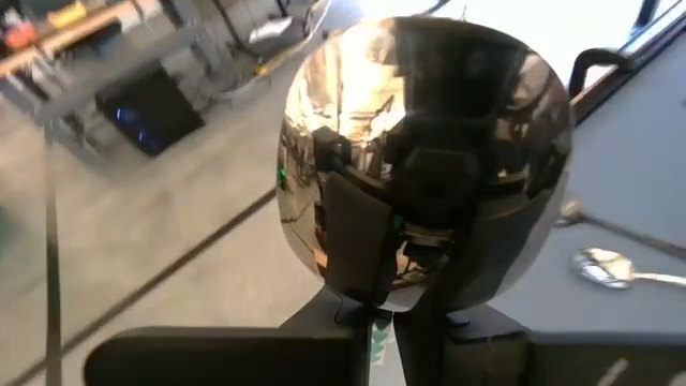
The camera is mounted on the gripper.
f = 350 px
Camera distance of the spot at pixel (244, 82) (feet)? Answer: Approximately 9.1 ft.
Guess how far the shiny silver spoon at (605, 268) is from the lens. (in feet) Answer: That's 1.1 ft.
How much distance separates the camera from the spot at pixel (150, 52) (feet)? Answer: The depth is 7.7 ft.
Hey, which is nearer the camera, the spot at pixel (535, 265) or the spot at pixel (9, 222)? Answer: The spot at pixel (535, 265) is closer.
